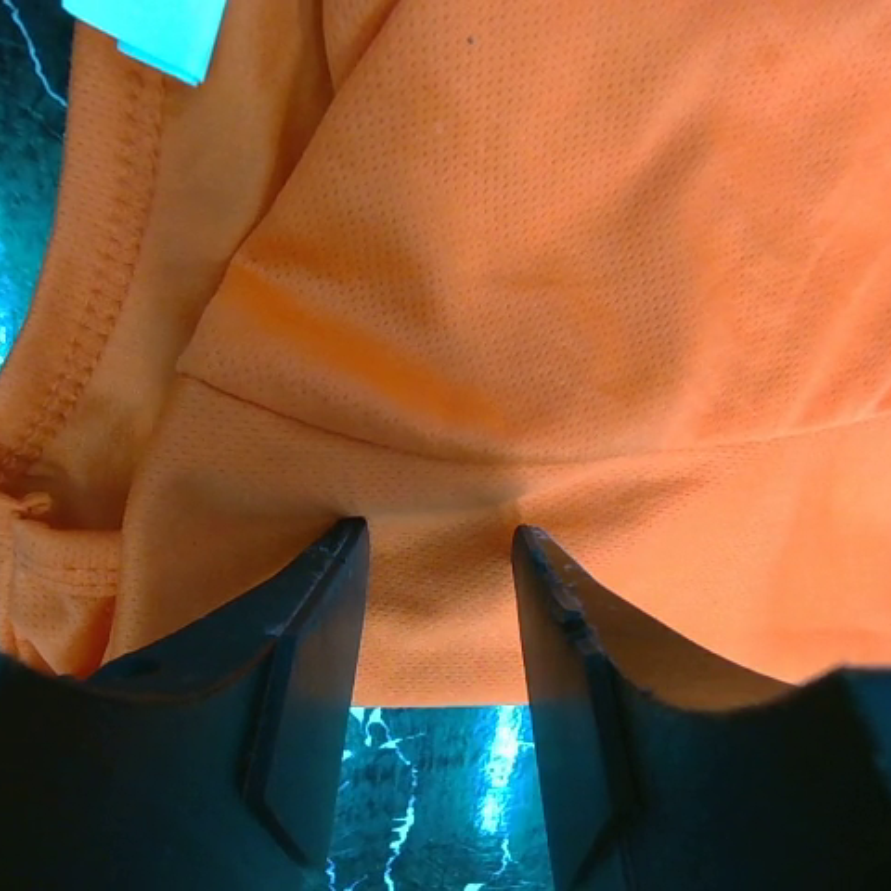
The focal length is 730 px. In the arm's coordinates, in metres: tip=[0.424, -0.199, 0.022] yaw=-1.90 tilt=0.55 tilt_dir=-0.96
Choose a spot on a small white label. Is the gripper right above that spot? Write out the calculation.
Small white label: at (169, 36)
Going straight down, the gripper lands at: (436, 545)
Offset right in the picture ≈ -0.039 m
Offset up in the picture ≈ 0.090 m
Picture right, in the arm's axes = (cos(yaw), sin(yaw)) = (cos(-1.90), sin(-1.90)) = (-0.323, -0.946)
Picture up, in the arm's axes = (-sin(yaw), cos(yaw)) = (0.946, -0.323)
Move = offset right × picture right + offset up × picture up = -0.039 × (-0.323, -0.946) + 0.090 × (0.946, -0.323) = (0.098, 0.008) m
Target = tip + move = (0.424, -0.199) + (0.098, 0.008) = (0.522, -0.191) m
Distance to move = √(0.098² + 0.008²) = 0.098 m
Lined up (within 0.02 m)? 0.098 ≥ 0.02, so no
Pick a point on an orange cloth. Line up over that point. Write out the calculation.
Orange cloth: at (656, 283)
Going straight down, the gripper lands at: (436, 545)
Offset right in the picture ≈ 0.044 m
Offset up in the picture ≈ 0.052 m
Picture right, in the arm's axes = (cos(yaw), sin(yaw)) = (cos(-1.90), sin(-1.90)) = (-0.323, -0.946)
Picture up, in the arm's axes = (-sin(yaw), cos(yaw)) = (0.946, -0.323)
Move = offset right × picture right + offset up × picture up = 0.044 × (-0.323, -0.946) + 0.052 × (0.946, -0.323) = (0.035, -0.058) m
Target = tip + move = (0.424, -0.199) + (0.035, -0.058) = (0.459, -0.257) m
Distance to move = √(0.035² + (-0.058)²) = 0.068 m
Lined up before moving (within 0.02 m)? 0.068 ≥ 0.02, so no
